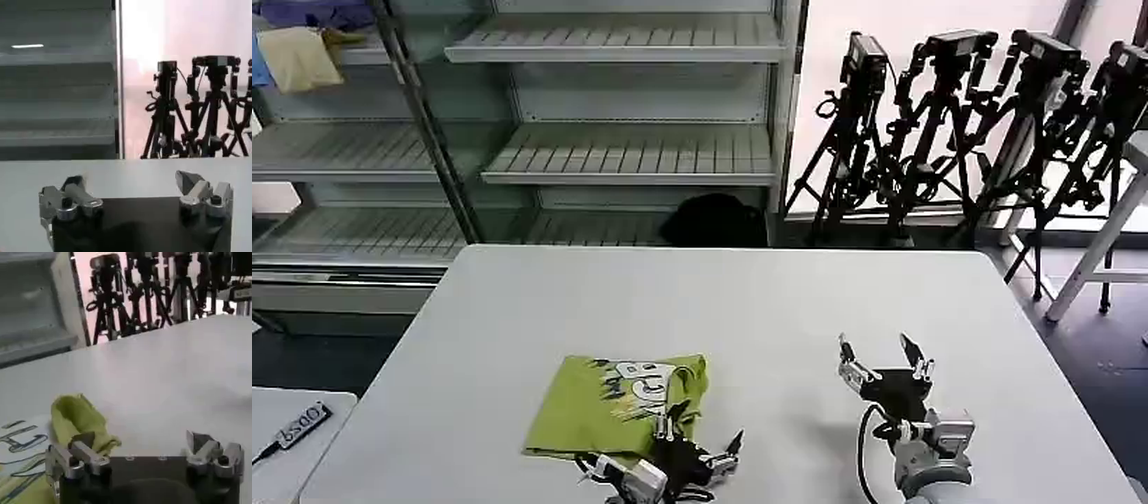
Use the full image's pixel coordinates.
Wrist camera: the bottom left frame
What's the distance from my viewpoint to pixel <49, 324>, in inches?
51.6
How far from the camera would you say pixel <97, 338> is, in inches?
55.2
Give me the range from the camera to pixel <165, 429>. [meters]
0.256
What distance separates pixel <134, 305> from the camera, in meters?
1.273
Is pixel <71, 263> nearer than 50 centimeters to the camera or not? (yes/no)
No
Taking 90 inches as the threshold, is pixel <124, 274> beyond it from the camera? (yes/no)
No
